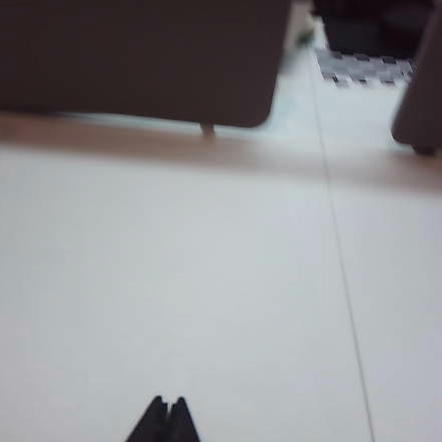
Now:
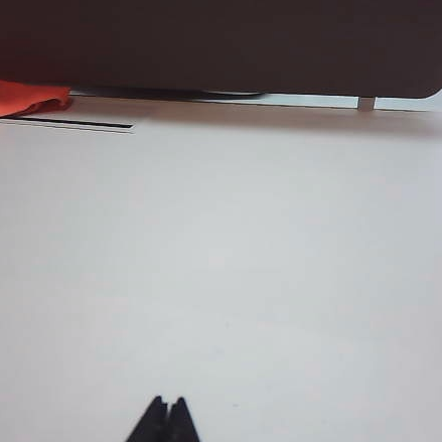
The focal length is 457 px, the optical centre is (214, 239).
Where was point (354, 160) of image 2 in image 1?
[193, 202]
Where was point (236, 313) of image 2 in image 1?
[93, 376]
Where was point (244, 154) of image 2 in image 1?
[100, 195]
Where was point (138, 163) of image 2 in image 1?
[0, 208]
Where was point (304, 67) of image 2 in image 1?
[153, 100]
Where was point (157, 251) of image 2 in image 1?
[26, 317]
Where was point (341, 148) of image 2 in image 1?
[184, 187]
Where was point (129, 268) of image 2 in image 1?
[3, 338]
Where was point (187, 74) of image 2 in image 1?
[42, 95]
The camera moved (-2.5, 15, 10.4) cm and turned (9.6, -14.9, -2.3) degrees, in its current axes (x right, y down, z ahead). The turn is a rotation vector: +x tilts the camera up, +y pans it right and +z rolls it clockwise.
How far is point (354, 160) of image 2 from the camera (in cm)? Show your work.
In image 1: (193, 202)
Lens distortion: small
Corrected for the turn = (193, 202) rotated by (-9.6, 14.9, 2.3) degrees = (314, 281)
Parallax in y = 281 − 160 = 121 px
Pixels from centre = 281 − 239 = 42 px
Depth = (focal length × move down − pixels from centre × move ahead) ÷ parallax = (457 × 15 − 42 × 10.4) ÷ 121 = (6855 − 436.8) ÷ 121 = 6418.2 ÷ 121 = 53.0 cm
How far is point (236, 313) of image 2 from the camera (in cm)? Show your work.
In image 1: (93, 376)
Lens distortion: small
Corrected for the turn = (93, 376) rotated by (-9.6, 14.9, 2.3) degrees = (204, 455)
Parallax in y = 455 − 313 = 142 px
Pixels from centre = 455 − 239 = 216 px
Depth = (focal length × move down − pixels from centre × move ahead) ÷ parallax = (457 × 15 − 216 × 10.4) ÷ 142 = (6855 − 2246.4) ÷ 142 = 4608.6 ÷ 142 = 32.5 cm
